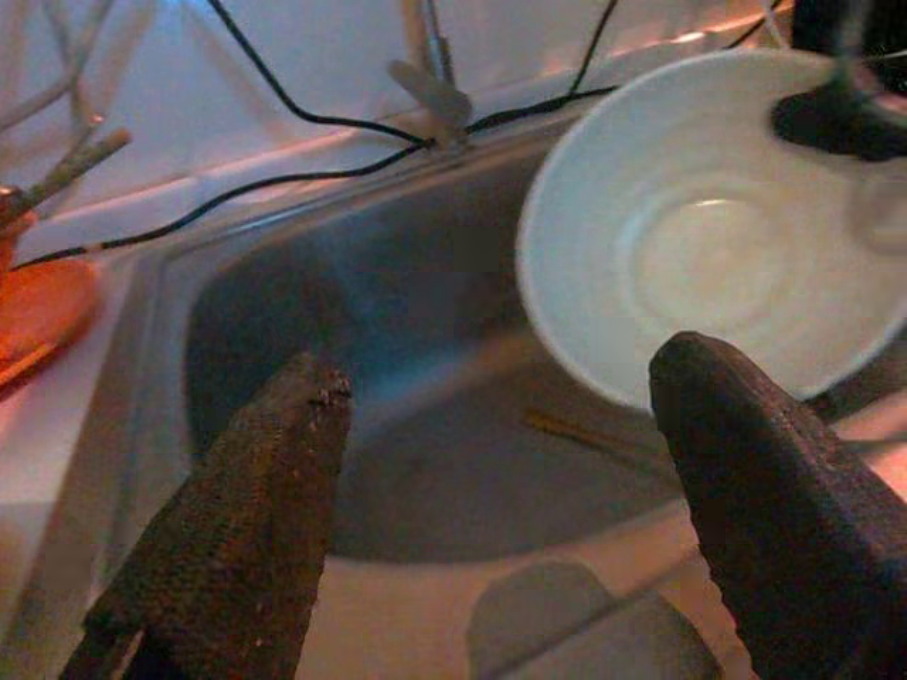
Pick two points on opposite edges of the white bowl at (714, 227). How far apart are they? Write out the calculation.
Actual span ≈ 15.5 cm
Edge pixels: (519, 241), (865, 217)
Span in pixels = √((865 - 519)² + (241 - 217)²) = 347 px
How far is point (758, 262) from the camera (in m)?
0.28
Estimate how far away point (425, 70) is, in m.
0.46
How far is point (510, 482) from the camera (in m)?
0.40
